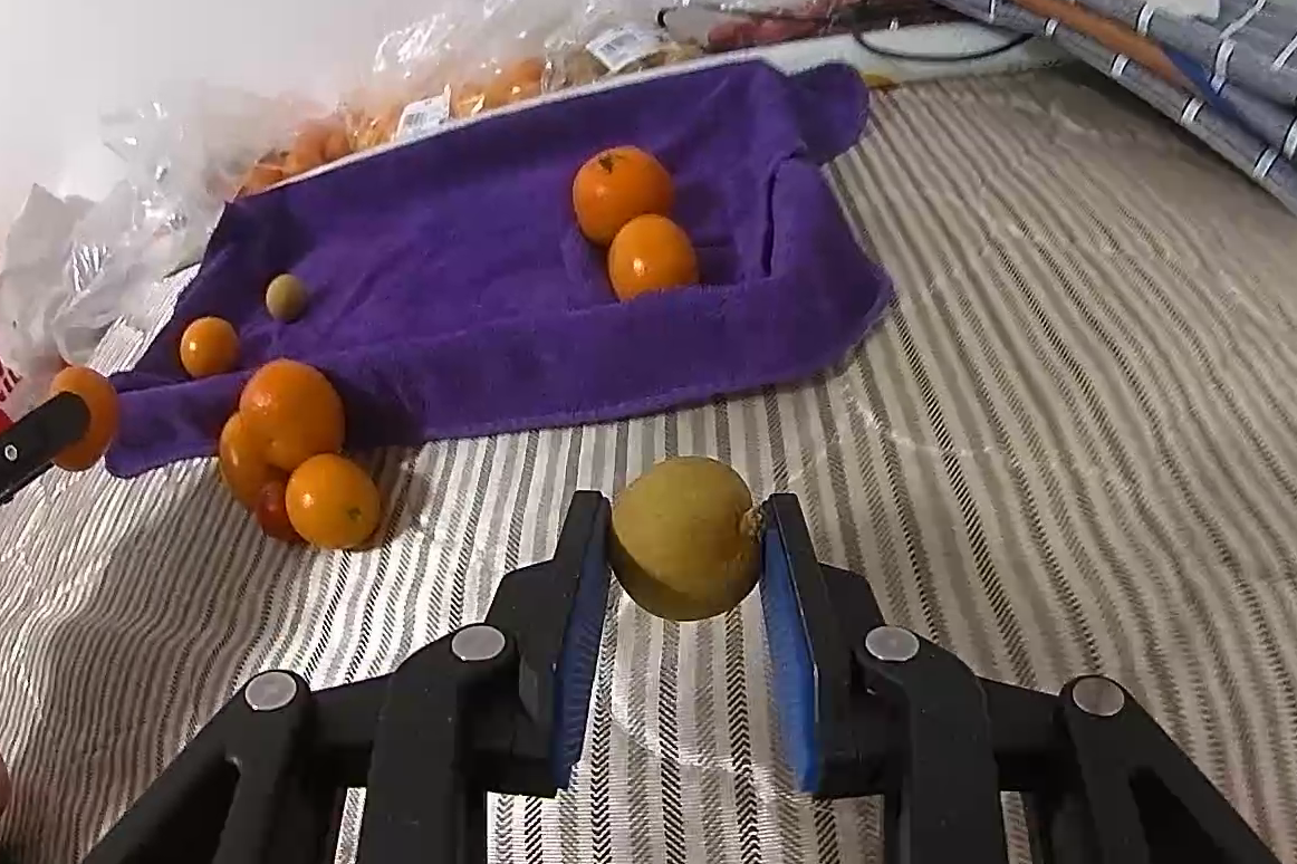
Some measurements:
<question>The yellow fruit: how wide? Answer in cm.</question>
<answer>2.3 cm.</answer>
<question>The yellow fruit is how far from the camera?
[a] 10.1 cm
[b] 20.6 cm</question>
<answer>a</answer>
